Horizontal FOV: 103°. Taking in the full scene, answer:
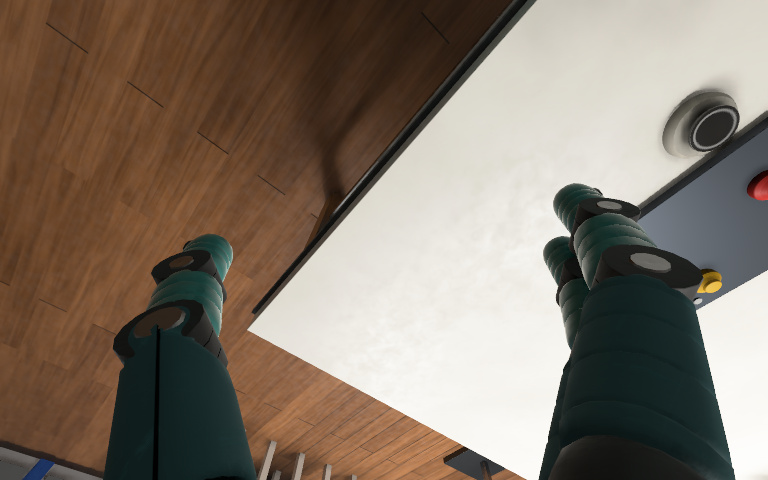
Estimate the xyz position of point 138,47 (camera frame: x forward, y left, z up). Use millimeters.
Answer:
(1113, 891, 699)

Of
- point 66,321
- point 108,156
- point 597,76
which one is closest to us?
point 597,76

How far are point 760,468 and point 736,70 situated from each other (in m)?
1.347

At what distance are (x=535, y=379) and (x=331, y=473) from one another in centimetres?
254.2

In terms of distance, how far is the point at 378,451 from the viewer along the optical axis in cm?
241.4

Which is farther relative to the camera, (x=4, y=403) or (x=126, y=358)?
(x=4, y=403)

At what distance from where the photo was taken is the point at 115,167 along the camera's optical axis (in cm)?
132.5

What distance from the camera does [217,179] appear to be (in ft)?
4.431

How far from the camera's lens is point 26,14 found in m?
1.066

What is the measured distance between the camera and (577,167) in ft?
1.725

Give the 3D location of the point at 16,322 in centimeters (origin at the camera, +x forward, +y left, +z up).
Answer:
(176.0, 211.1, -47.4)

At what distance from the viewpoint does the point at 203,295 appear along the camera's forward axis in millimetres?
93

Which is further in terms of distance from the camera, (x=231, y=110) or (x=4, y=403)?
(x=4, y=403)

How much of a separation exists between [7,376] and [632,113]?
3.386 m

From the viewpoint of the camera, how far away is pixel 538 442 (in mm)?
934

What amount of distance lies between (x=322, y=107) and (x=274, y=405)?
1980 millimetres

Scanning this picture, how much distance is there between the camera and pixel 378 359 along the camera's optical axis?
0.757 m

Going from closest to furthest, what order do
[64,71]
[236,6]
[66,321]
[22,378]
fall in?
[236,6]
[64,71]
[66,321]
[22,378]

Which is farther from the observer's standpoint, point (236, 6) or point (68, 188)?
point (68, 188)

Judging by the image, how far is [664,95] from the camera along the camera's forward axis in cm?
47.2

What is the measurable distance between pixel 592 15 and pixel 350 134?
3.100ft

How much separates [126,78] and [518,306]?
5.113 feet

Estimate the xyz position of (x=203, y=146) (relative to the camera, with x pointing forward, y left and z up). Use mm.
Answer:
(1282, 755, 391)
